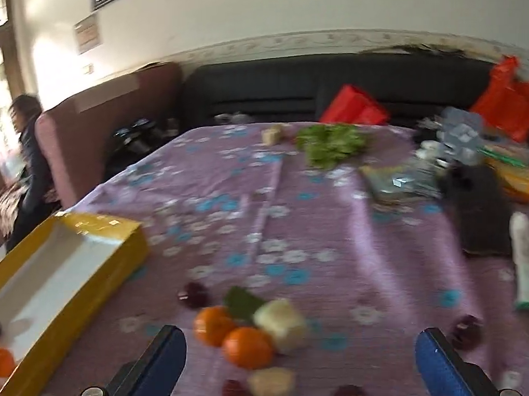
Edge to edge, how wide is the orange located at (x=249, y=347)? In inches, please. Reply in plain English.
Width-wise, the orange located at (x=249, y=347) comes in at 1.6 inches.
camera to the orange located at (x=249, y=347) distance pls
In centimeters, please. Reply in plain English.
The range from the camera to the orange located at (x=249, y=347) is 22.6 centimeters.
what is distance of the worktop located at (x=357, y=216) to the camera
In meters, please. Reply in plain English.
The distance from the camera to the worktop located at (x=357, y=216) is 0.384 meters.
